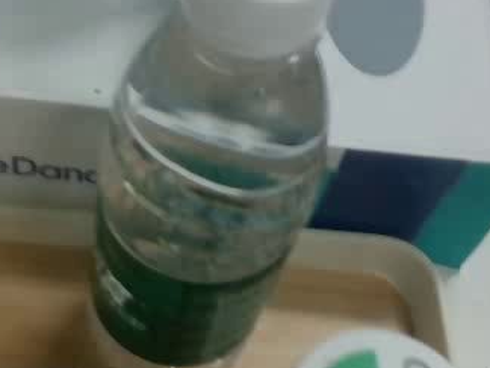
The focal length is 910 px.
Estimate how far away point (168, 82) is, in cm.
21.1
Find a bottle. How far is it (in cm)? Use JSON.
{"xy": [213, 158], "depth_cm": 21.7}
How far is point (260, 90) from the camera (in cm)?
20.4
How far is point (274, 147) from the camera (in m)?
0.217
